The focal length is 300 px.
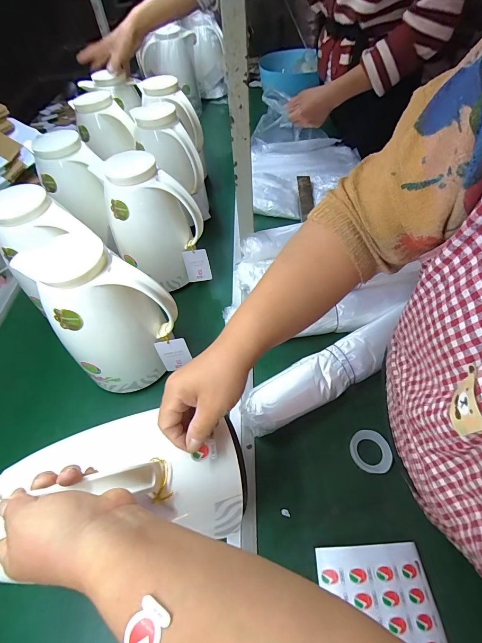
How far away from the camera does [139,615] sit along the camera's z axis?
0.544 ft

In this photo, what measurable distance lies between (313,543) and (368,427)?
0.587 feet

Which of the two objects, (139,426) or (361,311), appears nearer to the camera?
(139,426)

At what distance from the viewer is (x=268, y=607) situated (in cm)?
16.9

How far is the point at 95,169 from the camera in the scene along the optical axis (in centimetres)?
55.5

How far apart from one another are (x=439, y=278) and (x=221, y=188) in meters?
0.756

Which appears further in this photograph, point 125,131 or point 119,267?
point 125,131

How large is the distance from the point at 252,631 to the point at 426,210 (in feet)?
1.001

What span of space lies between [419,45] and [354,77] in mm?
143

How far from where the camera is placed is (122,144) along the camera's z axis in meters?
0.761

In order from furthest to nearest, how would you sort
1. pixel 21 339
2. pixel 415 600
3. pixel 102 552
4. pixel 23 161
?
pixel 23 161
pixel 21 339
pixel 415 600
pixel 102 552

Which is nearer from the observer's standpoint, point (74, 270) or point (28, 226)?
point (74, 270)

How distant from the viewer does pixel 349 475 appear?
44.4cm

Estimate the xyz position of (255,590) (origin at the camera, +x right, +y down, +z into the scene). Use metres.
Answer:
(0.009, 0.157, 0.178)

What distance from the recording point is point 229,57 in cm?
39.3

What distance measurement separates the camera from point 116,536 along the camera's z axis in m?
0.192

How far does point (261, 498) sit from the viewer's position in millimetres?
432

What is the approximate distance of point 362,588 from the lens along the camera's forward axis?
1.160 ft

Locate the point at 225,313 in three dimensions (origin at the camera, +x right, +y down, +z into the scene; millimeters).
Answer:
(-29, -16, 577)

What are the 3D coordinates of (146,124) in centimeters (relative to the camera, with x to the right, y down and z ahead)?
(-19.7, -41.1, 63.6)

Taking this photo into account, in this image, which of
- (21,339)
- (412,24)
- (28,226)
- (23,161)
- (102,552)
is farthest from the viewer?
(23,161)

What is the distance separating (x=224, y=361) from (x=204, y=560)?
148 mm

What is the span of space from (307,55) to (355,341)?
54.06 inches
